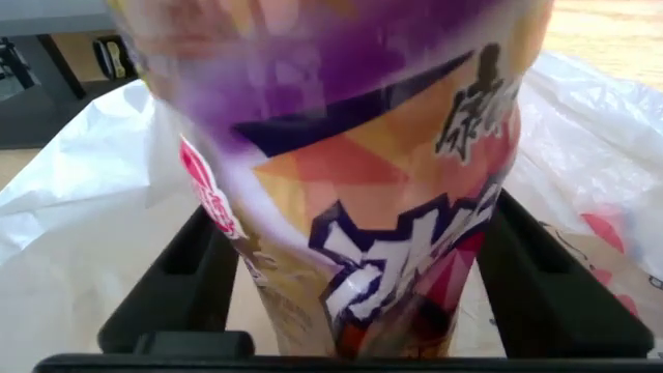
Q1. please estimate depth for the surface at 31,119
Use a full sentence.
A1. In camera coordinates, the surface at 31,119 has a depth of 41.7 cm.

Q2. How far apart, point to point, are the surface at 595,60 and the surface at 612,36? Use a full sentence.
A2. A straight line from the surface at 595,60 to the surface at 612,36 would be 2.2 cm long.

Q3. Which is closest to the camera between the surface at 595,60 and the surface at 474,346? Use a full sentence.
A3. Comparing the surface at 595,60 with the surface at 474,346, the nearer to the camera is the surface at 474,346.

